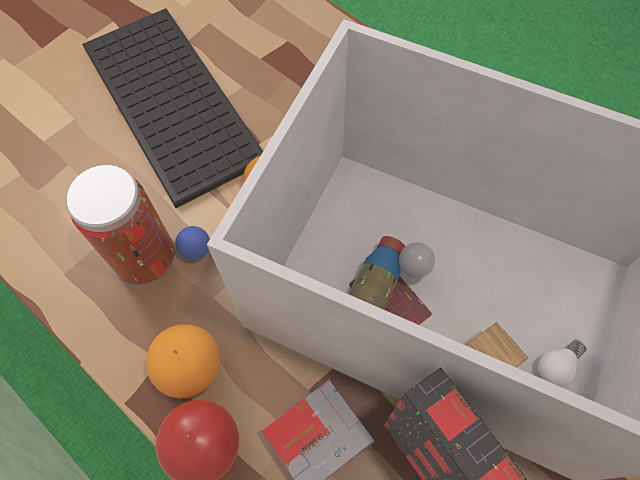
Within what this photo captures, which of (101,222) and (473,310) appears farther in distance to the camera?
(473,310)

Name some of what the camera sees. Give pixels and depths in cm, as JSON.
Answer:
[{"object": "box", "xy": [318, 435], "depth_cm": 57.7}, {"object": "jar", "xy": [120, 223], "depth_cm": 55.6}]

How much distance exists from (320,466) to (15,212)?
479mm

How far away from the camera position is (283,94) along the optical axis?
79.4cm

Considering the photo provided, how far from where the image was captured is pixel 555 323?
2.133 feet

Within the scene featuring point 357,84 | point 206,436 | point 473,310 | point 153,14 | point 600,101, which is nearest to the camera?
point 206,436

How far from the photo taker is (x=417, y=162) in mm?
685

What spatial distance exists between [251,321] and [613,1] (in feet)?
6.866

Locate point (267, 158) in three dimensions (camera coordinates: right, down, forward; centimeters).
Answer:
(-4.4, -6.8, 48.9)

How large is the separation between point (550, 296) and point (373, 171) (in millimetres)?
256

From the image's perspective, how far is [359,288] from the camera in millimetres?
627

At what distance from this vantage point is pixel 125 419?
1.499m

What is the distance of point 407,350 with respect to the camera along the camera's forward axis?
460mm

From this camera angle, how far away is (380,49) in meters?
0.555

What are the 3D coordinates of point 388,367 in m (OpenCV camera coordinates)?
(0.062, 0.115, 0.529)

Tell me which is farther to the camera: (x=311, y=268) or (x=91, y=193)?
(x=311, y=268)

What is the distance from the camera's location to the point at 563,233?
2.221 ft

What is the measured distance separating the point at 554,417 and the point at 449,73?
0.311 m
